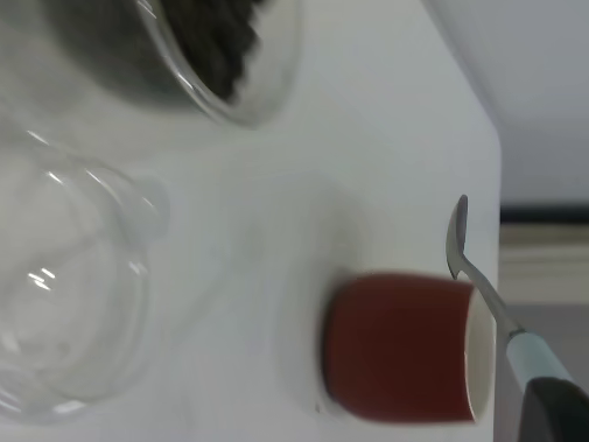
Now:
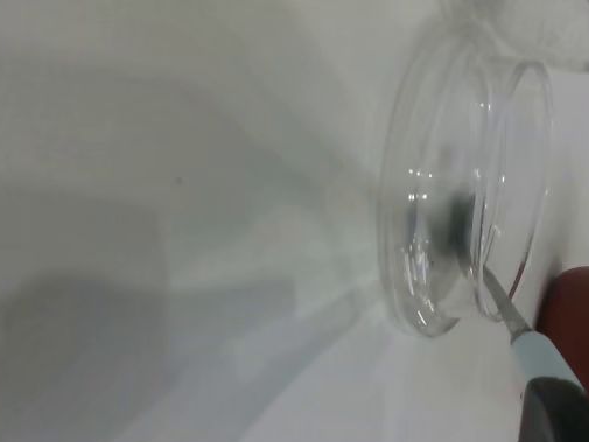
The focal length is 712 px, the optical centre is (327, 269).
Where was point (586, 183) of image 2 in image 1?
[378, 191]
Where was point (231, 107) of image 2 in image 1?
out of view
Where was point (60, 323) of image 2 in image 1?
out of view
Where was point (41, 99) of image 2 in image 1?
out of view
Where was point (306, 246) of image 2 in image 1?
out of view
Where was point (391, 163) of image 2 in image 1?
out of view
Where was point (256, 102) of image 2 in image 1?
out of view
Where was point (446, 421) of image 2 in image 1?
out of view
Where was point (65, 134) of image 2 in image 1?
out of view
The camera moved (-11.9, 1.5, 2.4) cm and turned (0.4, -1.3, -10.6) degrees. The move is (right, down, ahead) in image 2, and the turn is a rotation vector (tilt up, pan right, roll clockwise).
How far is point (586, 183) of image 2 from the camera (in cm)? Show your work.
In image 1: (378, 191)
Lens distortion: small
Corrected for the turn = (378, 191) rotated by (-0.4, 1.3, 10.6) degrees = (407, 208)
Shift in x = 407 - 586 = -179 px
Pixels from centre = 407 - 327 = 80 px
Depth = (focal length · move right - pixels from centre · move ahead) / shift = (712 · (-11.9) - 80 · 2.4) / (-179) = (-8472.8 - 192) / (-179) = -8664.8 / (-179) = 48.4 cm
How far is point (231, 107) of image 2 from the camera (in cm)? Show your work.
In image 1: out of view, so can't triangulate
Depth by eye ≈ 11.3 cm
